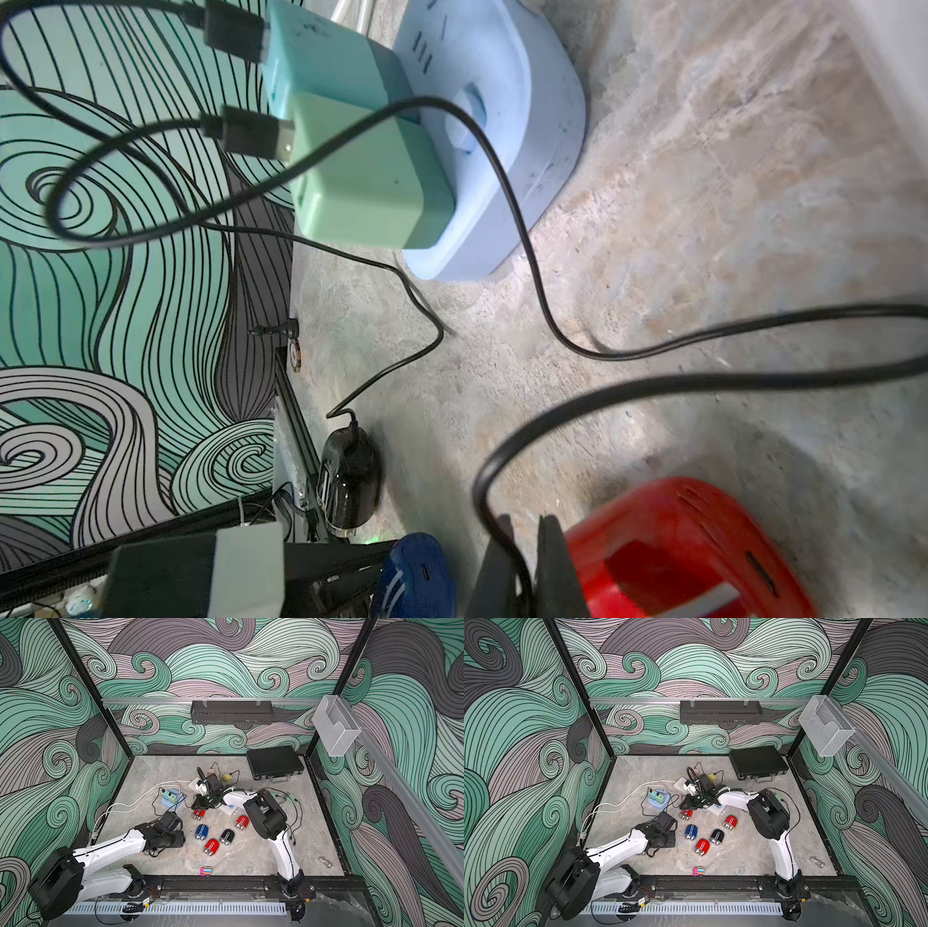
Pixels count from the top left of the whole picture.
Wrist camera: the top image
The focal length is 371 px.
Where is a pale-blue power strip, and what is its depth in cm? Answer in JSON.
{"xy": [526, 142], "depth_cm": 11.1}
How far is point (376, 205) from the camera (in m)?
0.12
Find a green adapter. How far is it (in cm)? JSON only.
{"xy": [372, 171], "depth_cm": 11.5}
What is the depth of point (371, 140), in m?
0.12
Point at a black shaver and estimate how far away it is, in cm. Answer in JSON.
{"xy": [350, 487], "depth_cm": 27.0}
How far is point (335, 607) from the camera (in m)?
0.22
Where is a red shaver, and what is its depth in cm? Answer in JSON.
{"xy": [687, 571], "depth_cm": 8.2}
